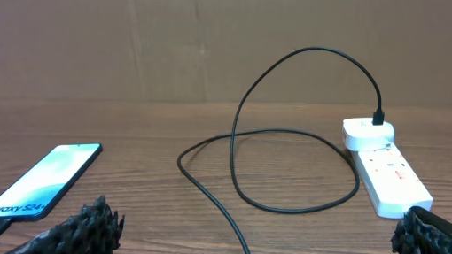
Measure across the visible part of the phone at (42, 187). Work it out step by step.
Real size ~ 15.2 cm
Edge pixels: (7, 218), (94, 143)
Size in pixels = sqrt((94 - 7)**2 + (218 - 143)**2) = 115 px
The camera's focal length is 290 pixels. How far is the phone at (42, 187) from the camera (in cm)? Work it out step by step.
Depth = focal length * real size / size in pixels = 290 * 15.2 / 115 = 38.3 cm
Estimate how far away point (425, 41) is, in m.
0.560
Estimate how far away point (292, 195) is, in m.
0.368
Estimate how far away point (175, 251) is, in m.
0.296
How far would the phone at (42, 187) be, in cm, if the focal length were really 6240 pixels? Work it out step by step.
Depth = focal length * real size / size in pixels = 6240 * 15.2 / 115 = 824.8 cm
